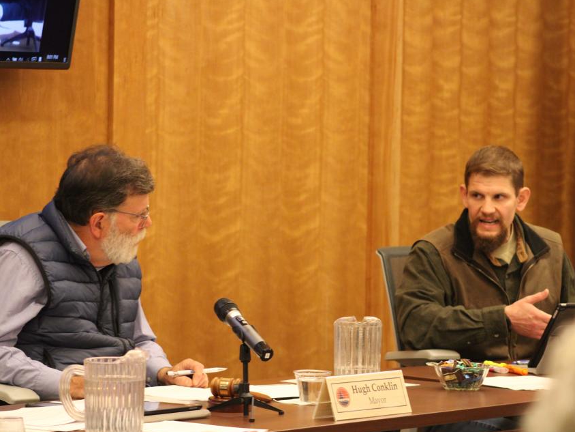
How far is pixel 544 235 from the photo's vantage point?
7.66 meters

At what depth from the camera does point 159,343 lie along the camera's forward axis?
8744mm

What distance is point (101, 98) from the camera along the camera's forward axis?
8.30 m

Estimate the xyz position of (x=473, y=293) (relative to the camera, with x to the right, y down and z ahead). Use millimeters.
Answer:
(686, 287, 7195)

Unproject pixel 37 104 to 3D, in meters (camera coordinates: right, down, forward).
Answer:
(-1.02, -0.45, 7.92)

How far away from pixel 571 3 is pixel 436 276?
464 cm

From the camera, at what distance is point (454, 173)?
10.7 m

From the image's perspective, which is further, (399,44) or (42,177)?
(399,44)

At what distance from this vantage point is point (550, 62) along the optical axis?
1139 centimetres

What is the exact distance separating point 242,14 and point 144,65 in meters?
0.82

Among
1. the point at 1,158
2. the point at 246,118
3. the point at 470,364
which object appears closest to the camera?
the point at 470,364

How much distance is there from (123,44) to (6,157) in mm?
864

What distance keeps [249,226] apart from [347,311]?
0.94 metres

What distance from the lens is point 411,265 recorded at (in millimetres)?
7207

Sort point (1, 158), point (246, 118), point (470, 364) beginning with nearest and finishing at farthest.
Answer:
point (470, 364), point (1, 158), point (246, 118)

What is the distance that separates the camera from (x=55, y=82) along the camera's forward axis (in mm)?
8024

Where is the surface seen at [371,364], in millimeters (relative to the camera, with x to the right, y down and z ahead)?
(229, 403, 5314)

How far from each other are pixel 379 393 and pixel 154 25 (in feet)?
14.5

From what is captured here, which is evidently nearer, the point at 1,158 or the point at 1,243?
the point at 1,243

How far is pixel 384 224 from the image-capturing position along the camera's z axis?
10.1m

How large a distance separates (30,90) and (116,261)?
2085 mm

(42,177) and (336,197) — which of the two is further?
(336,197)

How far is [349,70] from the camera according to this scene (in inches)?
389
